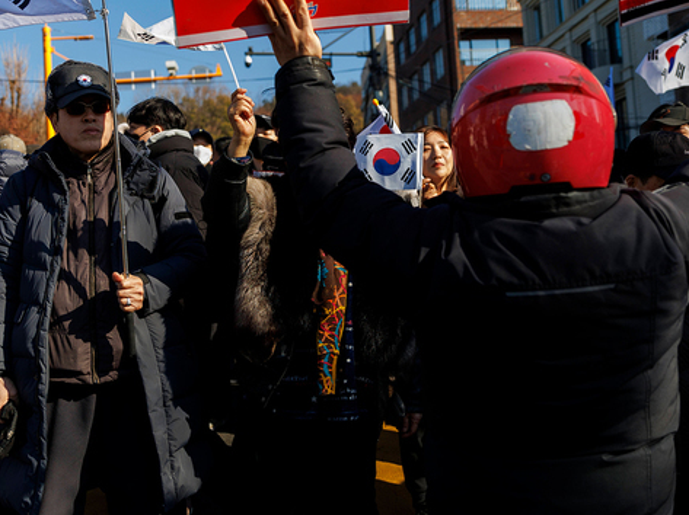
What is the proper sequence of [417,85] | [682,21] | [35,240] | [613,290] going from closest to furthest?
[613,290]
[35,240]
[682,21]
[417,85]

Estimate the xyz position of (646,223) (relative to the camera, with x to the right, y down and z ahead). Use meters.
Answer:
(0.56, -0.06, 1.29)

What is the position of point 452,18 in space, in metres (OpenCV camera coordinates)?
(6.24, -13.92, 39.28)

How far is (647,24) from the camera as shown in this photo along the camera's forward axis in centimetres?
2471

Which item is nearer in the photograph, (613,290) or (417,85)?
(613,290)

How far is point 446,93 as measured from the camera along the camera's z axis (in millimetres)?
40287

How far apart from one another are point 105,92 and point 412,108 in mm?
49605

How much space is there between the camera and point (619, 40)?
28195mm

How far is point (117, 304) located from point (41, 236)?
15.0 inches

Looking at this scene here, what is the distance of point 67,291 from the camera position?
256cm

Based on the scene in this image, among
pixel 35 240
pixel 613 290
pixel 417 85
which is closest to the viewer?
pixel 613 290

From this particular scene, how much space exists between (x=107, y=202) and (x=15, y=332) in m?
0.58

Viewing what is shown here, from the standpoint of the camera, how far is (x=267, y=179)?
2627 millimetres

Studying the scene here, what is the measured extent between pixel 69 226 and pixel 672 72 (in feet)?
17.8

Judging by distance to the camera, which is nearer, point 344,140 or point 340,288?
point 344,140

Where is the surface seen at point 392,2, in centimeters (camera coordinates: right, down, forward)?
(14, -75, 198)

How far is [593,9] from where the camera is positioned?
29205 mm

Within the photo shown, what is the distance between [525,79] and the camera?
4.33 feet

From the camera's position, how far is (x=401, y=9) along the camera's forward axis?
201 cm

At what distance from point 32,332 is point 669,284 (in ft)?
6.92

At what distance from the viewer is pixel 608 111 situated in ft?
4.39

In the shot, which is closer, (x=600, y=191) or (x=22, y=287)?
(x=600, y=191)

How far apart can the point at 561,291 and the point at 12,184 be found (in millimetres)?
2243
